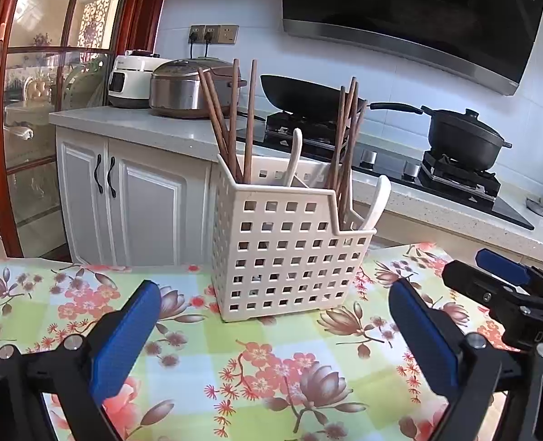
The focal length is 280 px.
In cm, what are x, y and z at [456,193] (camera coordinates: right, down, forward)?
(43.4, -5.9, 55.2)

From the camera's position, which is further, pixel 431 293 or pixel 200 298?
pixel 431 293

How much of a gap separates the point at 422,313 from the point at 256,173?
0.22 m

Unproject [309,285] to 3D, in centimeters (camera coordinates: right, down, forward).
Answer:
(3.8, 6.4, 27.0)

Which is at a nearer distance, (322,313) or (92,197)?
(322,313)

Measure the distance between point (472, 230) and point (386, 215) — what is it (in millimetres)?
177

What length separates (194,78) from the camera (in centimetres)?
75.7

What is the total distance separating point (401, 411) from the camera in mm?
185

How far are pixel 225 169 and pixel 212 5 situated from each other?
4.044 ft

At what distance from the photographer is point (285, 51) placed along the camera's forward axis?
970 mm

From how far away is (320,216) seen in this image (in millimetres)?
231

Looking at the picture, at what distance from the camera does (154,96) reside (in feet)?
2.63

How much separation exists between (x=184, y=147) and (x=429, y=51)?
0.84m

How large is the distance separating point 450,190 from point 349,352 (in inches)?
20.08

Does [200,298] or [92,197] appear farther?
[92,197]

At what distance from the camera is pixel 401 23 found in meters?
0.67

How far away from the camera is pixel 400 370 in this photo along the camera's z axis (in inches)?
9.03

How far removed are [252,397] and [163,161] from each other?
593 millimetres

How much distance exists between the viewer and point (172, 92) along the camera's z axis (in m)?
0.77

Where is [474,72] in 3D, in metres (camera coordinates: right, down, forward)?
(0.702, -0.498, 0.674)

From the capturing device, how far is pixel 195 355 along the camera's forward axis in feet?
0.72

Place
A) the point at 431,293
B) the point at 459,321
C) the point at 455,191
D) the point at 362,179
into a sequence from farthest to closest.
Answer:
the point at 455,191
the point at 362,179
the point at 431,293
the point at 459,321

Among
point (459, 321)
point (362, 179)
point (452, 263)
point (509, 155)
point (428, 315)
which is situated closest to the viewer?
point (428, 315)
